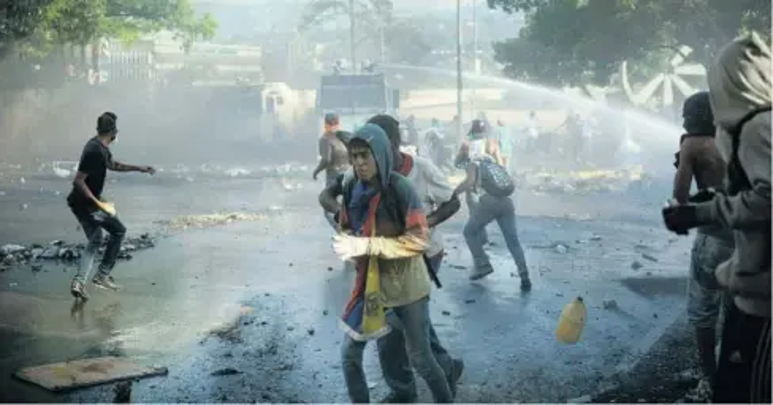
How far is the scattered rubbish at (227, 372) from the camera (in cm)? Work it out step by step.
Edge pixels: (210, 373), (239, 371)
Physical size ≈ 19.4 cm
Size in the image = √((239 − 210)² + (373 − 371)²) = 29 px
Focal length ≈ 1010 px
Depth = focal length × physical size / size in the image = 1010 × 19.4 / 29 = 675.7 cm
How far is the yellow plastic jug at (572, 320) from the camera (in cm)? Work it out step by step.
Edge pixels: (578, 296), (565, 343)
Physical size ≈ 34.1 cm
Size in the image = √((578 − 565)² + (343 − 296)²) = 49 px
Depth = focal length × physical size / size in the image = 1010 × 34.1 / 49 = 702.9 cm
